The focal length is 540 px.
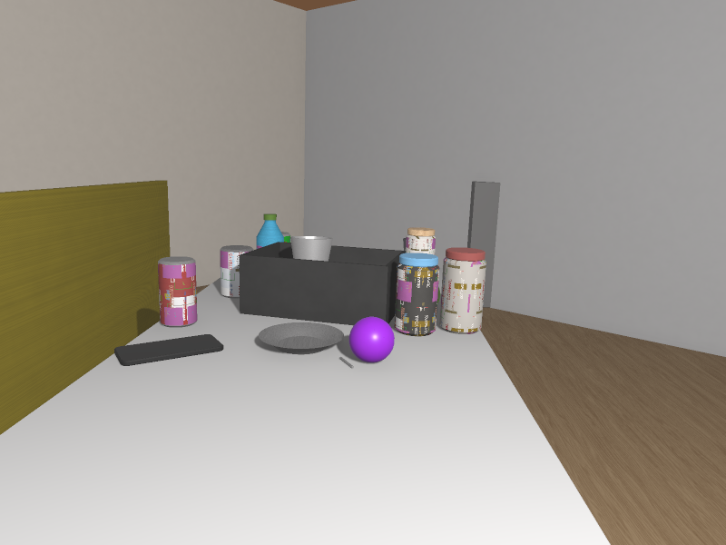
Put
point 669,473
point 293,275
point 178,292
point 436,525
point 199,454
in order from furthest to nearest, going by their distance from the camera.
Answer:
1. point 669,473
2. point 293,275
3. point 178,292
4. point 199,454
5. point 436,525

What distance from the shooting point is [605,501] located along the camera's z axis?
1845 mm

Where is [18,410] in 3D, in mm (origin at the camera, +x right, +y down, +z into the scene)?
(-628, 251, 991)

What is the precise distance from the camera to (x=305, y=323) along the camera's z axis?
98.1 centimetres

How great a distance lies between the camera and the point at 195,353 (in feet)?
2.81

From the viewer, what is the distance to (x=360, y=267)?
3.344ft

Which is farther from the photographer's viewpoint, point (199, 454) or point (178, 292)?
point (178, 292)

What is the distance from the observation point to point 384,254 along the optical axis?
47.38 inches

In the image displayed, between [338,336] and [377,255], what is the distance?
0.33m

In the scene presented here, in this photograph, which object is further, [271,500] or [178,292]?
[178,292]

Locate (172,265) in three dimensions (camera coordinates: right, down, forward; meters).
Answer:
(-0.338, -0.012, 0.967)

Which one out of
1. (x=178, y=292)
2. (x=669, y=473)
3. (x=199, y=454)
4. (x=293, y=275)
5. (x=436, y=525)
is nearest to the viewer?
(x=436, y=525)

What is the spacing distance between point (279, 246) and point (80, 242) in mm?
425

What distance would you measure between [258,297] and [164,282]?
0.18 meters

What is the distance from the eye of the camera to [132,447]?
0.58m

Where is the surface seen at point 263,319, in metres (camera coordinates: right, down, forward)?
(-0.195, 0.092, 1.065)

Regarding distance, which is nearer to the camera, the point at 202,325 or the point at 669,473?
the point at 202,325

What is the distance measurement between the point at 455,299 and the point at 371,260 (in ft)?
0.90

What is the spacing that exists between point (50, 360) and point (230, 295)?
0.37 m

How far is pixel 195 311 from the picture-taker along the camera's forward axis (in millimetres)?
1014

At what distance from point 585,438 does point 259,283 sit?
1787 mm

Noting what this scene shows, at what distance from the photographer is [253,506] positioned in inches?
19.28

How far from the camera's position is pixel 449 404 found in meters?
0.71
